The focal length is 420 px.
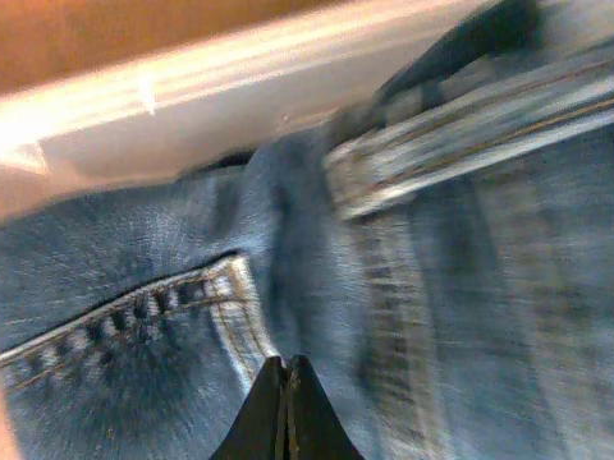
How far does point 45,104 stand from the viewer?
10.4cm

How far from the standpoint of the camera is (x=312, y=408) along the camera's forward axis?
6.8 centimetres

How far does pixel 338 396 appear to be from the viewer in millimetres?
127

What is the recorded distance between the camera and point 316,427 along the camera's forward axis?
6.3 centimetres

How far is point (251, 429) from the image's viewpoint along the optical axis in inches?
2.44

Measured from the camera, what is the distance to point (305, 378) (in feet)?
0.261

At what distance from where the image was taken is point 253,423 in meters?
0.064
